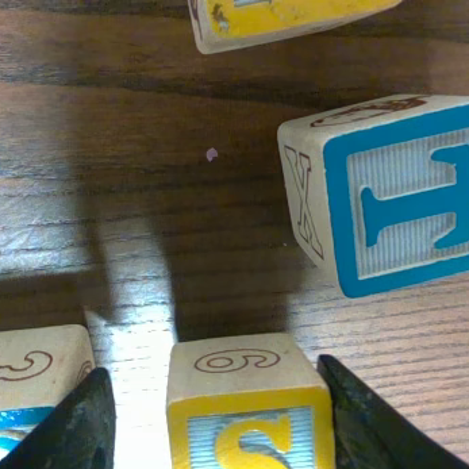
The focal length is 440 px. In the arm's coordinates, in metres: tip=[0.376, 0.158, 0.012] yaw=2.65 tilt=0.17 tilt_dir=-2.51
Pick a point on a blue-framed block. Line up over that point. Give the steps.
Blue-framed block: pixel (466, 200)
Where the gripper would land: (201, 402)
Gap right in the picture ≈ 0.045 m
Gap up in the picture ≈ 0.046 m
Picture right, in the arm's axes = (cos(yaw), sin(yaw)) = (cos(2.65), sin(2.65)) = (-0.882, 0.472)
Picture up, in the arm's axes = (-sin(yaw), cos(yaw)) = (-0.472, -0.882)
Move = gap right · picture right + gap up · picture up = 0.045 · (-0.882, 0.472) + 0.046 · (-0.472, -0.882) = (-0.061, -0.019) m
New position = tip + move = (0.376, 0.158) + (-0.061, -0.019) = (0.315, 0.139) m
Length of the move = √((-0.061)² + (-0.019)²) = 0.064 m
Lined up already (within 0.02 m)? 0.064 ≥ 0.02, so no
